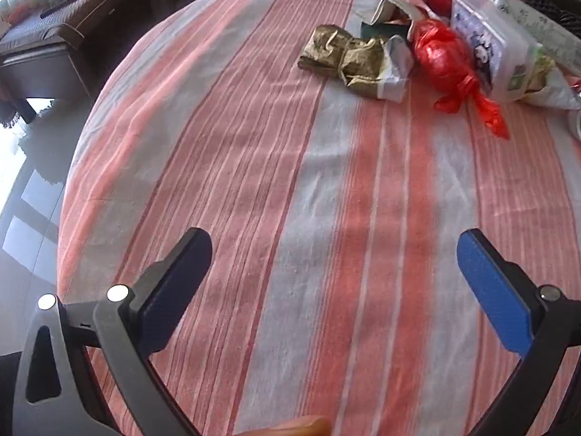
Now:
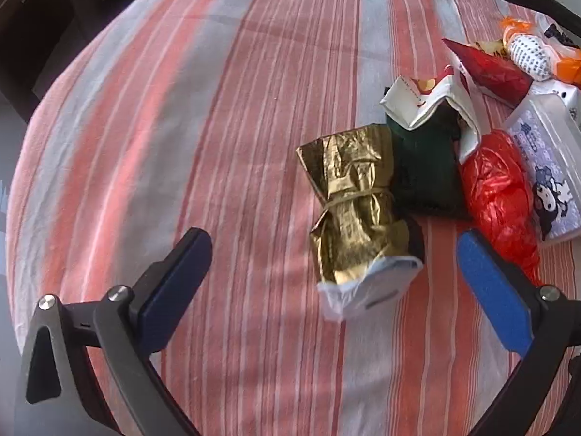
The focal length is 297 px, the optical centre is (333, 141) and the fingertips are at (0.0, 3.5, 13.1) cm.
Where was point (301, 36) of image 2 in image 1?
out of view
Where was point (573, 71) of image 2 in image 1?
out of view
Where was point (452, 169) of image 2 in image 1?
[408, 46]
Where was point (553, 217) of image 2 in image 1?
[488, 63]
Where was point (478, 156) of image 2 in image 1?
[418, 27]
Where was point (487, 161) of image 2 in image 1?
[424, 27]
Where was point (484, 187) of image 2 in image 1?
[422, 39]
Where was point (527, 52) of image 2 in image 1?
out of view
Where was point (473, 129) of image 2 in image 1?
[415, 18]
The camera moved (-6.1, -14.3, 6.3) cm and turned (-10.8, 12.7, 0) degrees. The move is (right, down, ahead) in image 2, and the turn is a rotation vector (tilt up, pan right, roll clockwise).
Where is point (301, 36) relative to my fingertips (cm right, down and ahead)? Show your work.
Match in image 1: out of view, so can't triangulate
Estimated depth: about 19.9 cm
Right of the camera: about -2.3 cm
Down from the camera: about -7.4 cm
Offset = (right, down, depth) - fingertips = (-2.3, -7.4, 19.9) - (0.0, 3.5, 13.1) = (-2.3, -10.9, 6.8) cm
Between the fingers? no
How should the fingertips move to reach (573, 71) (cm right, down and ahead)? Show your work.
Match in image 1: out of view, so can't triangulate
Estimated depth: about 14.6 cm
Right of the camera: about 16.1 cm
Down from the camera: about -4.7 cm
Offset = (right, down, depth) - fingertips = (16.1, -4.7, 14.6) - (0.0, 3.5, 13.1) = (16.1, -8.2, 1.5) cm
Between the fingers? no
